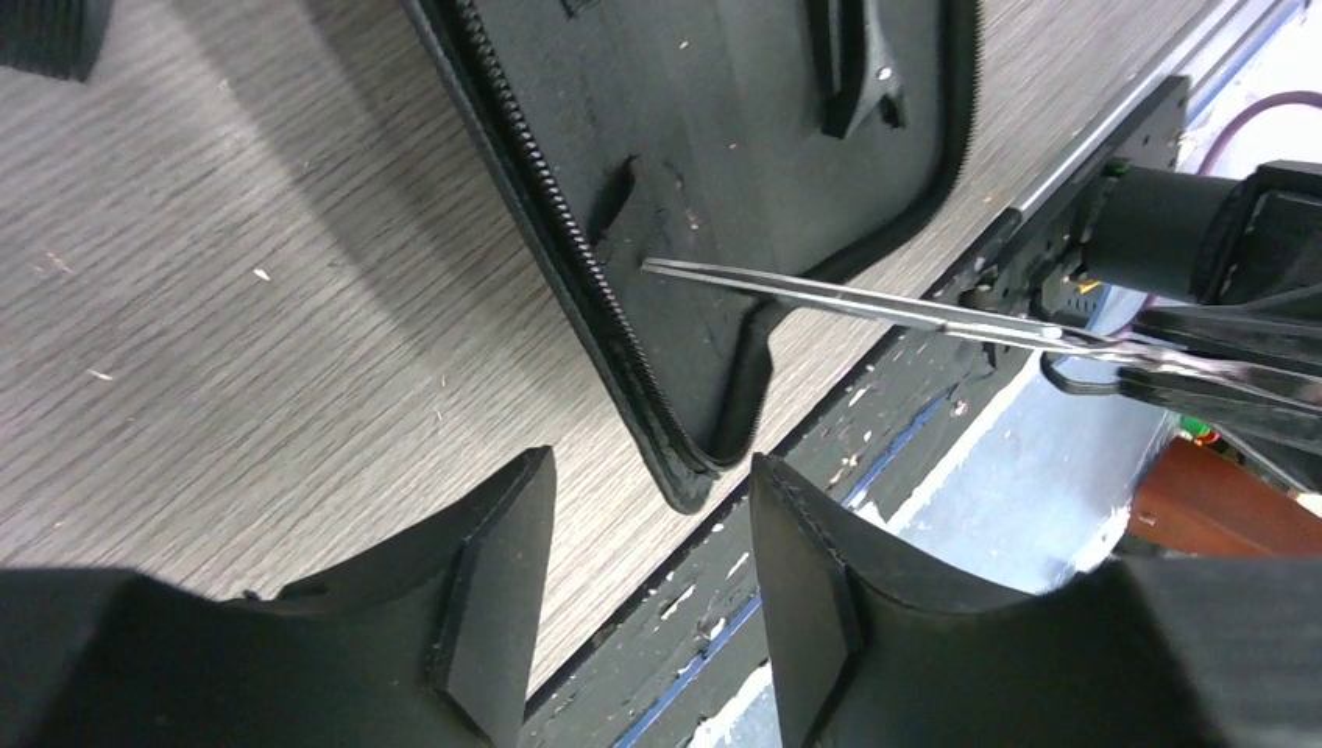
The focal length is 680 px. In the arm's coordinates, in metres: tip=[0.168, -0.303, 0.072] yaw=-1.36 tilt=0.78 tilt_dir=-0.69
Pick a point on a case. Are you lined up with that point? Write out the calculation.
Case: at (713, 131)
Where the gripper would land, going straight down: (639, 453)
Gap right in the picture ≈ 0.062 m
Gap up in the picture ≈ 0.064 m
Picture right, in the arm's axes = (cos(yaw), sin(yaw)) = (cos(-1.36), sin(-1.36)) = (0.209, -0.978)
Picture up, in the arm's axes = (-sin(yaw), cos(yaw)) = (0.978, 0.209)
Move = gap right × picture right + gap up × picture up = 0.062 × (0.209, -0.978) + 0.064 × (0.978, 0.209) = (0.076, -0.047) m
New position = tip + move = (0.168, -0.303) + (0.076, -0.047) = (0.244, -0.350) m
Length of the move = √(0.076² + (-0.047)²) = 0.089 m
Lined up (within 0.02 m)? 0.089 ≥ 0.02, so no
